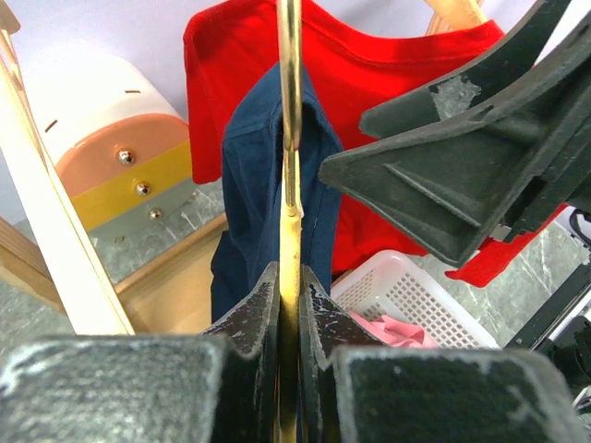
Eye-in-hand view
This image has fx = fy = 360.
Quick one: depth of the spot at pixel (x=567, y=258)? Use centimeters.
70.4 cm
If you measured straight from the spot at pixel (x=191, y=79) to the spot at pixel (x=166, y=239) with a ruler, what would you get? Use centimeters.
31.5 cm
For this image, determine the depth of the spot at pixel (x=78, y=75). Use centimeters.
50.8 cm
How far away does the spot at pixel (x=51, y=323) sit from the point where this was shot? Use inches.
22.8 in
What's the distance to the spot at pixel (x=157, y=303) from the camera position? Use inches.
23.6 in
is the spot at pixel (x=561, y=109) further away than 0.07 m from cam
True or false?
True
